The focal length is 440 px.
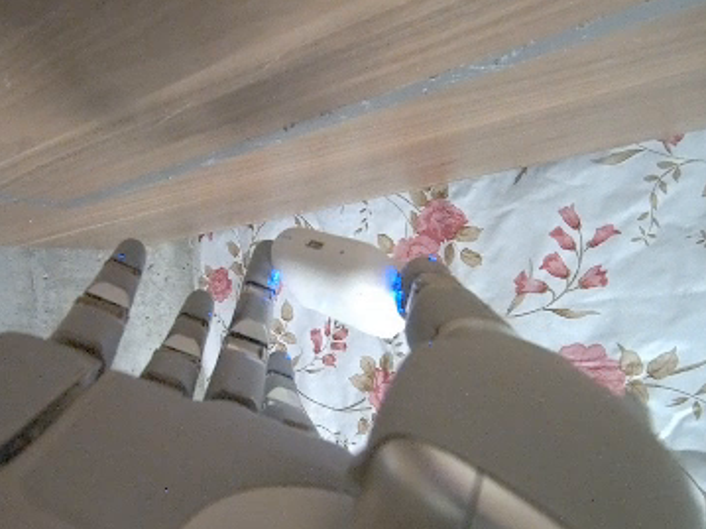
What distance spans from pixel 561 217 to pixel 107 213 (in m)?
0.437

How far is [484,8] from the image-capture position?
17.6cm

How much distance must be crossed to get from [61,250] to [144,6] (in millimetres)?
542

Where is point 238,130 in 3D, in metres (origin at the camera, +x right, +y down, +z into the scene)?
(-0.066, -0.070, 0.245)

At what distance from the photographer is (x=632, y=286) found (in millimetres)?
453

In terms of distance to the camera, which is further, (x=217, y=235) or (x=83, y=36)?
(x=217, y=235)

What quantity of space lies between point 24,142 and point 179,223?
0.279m

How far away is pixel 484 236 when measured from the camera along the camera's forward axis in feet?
1.636

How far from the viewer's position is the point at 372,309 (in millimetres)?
148

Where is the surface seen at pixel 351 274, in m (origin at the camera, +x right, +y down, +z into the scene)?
(-0.002, 0.003, 0.146)

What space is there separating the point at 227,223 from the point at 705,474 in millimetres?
521

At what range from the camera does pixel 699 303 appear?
1.433 feet

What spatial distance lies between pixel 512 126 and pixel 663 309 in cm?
24.1

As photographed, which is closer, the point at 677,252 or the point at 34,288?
the point at 677,252

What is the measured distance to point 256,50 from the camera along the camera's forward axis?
169 mm

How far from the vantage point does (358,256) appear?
0.489 feet

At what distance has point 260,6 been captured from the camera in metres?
0.146

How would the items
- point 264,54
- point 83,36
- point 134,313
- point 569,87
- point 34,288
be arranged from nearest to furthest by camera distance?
1. point 83,36
2. point 264,54
3. point 569,87
4. point 34,288
5. point 134,313

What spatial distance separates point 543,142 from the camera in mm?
378

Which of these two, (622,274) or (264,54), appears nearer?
(264,54)

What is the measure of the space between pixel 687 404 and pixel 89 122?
0.521 meters

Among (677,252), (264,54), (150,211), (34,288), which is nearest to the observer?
(264,54)

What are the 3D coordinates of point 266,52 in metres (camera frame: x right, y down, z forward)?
(-0.035, -0.076, 0.172)
